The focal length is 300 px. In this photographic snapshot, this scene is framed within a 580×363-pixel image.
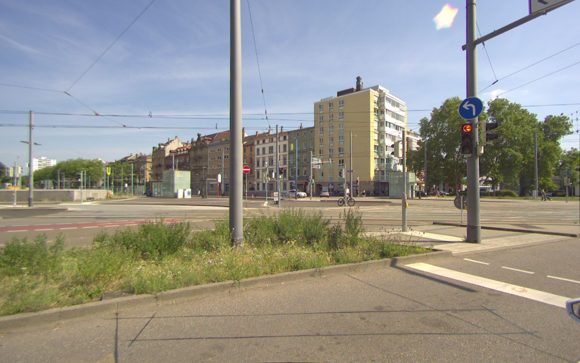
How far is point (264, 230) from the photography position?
7.05m

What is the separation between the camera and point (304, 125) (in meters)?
77.2

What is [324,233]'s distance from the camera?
8.32 meters

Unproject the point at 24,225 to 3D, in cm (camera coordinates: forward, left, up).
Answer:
(1104, 993, -149)

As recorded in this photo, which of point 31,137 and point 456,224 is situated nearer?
point 456,224

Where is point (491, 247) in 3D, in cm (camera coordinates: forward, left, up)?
(720, -481, -149)

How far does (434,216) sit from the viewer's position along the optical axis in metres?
14.7

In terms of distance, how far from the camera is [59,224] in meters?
11.5

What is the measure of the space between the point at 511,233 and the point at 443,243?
3498 millimetres

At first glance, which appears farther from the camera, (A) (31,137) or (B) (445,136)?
(B) (445,136)

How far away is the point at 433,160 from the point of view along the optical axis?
61438 millimetres

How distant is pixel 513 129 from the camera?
5687cm

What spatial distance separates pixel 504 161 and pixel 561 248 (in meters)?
63.2

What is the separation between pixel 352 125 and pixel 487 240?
62.4 m

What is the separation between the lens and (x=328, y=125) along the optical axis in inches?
2876

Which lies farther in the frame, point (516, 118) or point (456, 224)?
point (516, 118)

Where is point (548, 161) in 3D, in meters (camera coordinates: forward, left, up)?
(61.46, -52.96, 4.35)

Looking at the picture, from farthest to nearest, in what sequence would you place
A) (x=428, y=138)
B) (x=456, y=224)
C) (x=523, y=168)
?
(x=428, y=138)
(x=523, y=168)
(x=456, y=224)

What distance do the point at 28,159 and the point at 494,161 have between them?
7228 centimetres

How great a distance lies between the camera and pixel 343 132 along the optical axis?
229 ft

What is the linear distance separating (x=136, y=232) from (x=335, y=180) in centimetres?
6654

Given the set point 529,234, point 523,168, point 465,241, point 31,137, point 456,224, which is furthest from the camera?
point 523,168

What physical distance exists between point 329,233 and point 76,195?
39342 millimetres
